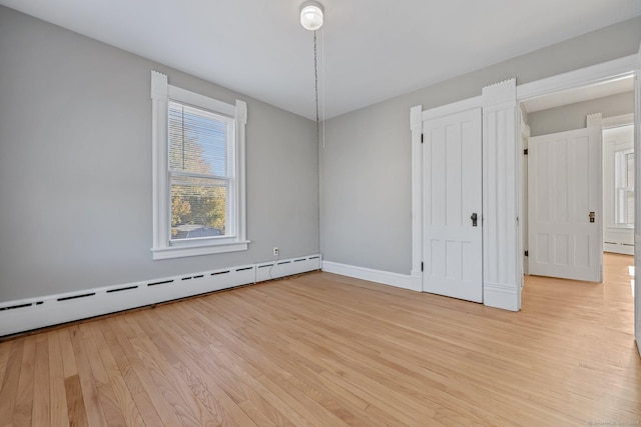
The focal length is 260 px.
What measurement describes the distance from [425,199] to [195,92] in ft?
10.9

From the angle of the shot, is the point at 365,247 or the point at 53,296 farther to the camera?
the point at 365,247

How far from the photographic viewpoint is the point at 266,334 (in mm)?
2338

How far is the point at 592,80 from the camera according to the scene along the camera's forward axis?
2482mm

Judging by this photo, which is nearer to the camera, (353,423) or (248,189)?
(353,423)

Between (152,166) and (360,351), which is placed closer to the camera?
(360,351)

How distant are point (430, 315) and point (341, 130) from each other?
3.26m

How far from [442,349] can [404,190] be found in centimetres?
230

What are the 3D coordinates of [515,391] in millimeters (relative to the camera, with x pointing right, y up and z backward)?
(1152, -1055, -1562)

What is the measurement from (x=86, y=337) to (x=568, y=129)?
6820mm

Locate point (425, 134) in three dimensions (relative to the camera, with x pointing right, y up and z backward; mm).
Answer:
(1426, 1078, -3600)

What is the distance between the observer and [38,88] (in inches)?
93.4

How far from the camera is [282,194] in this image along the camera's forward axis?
14.5 ft

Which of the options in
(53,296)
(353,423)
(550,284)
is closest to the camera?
(353,423)

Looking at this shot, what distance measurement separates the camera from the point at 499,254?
299 cm

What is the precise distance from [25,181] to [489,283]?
471cm

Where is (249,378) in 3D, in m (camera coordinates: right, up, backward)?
(-0.46, -1.07, -1.70)

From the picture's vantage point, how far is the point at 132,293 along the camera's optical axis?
2859 mm

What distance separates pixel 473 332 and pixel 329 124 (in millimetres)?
3883

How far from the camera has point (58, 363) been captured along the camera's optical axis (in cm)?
187

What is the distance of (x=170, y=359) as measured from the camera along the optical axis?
192 centimetres

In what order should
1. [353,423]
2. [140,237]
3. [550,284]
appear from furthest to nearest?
[550,284] → [140,237] → [353,423]

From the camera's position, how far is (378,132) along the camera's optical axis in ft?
13.6
